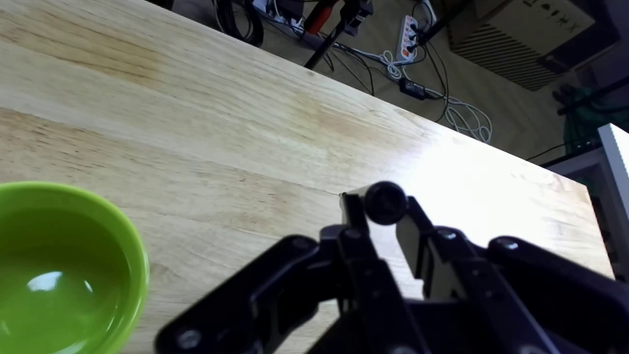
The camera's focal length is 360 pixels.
**Please tell me the depth of the mug at pixel 53,300 as seen from the camera. Tell me briefly.**
Maybe 0.212 m.

**The spot at pixel 251,56 from the mug at pixel 53,300, distance? Tell me briefly.**
About 0.260 m apart.

**The spot at pixel 251,56: more than 0.2 m from the lens or not?**
yes

**Depth-wise, the spot at pixel 550,136 or the spot at pixel 140,170: which comes first? Tell me briefly.**
That would be the spot at pixel 140,170.

**What depth would a depth sensor at the camera report for the spot at pixel 454,95? Tell me briefly.**
1.890 m.

**From the camera's viewpoint, is the spot at pixel 116,249 closer in than the spot at pixel 604,19?**
yes

**how far away is the spot at pixel 506,62 from the camera in this shot
Tell me briefly.**
Approximately 2.161 m.

